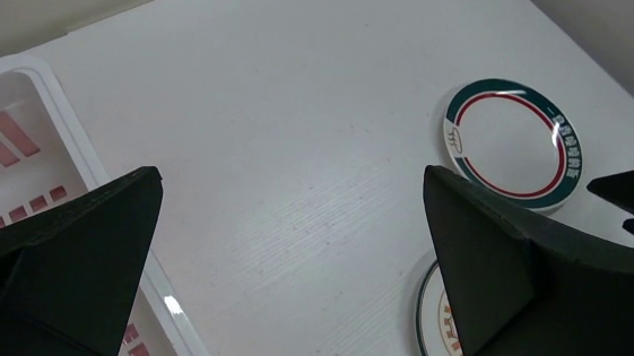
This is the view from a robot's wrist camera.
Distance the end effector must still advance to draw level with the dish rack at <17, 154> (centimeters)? 16.5 cm
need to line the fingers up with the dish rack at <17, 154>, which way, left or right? left
